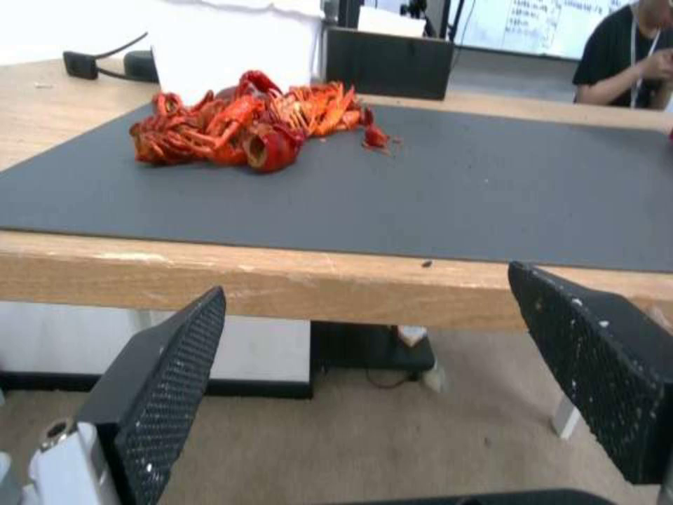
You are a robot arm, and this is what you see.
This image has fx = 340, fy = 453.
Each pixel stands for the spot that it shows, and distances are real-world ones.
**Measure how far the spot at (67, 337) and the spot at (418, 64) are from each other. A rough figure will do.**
45 in

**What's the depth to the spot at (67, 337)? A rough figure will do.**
40 in

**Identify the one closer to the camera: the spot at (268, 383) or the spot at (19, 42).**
The spot at (19, 42)

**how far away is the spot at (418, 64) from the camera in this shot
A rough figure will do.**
24 in

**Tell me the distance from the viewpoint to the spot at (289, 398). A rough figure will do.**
44 in

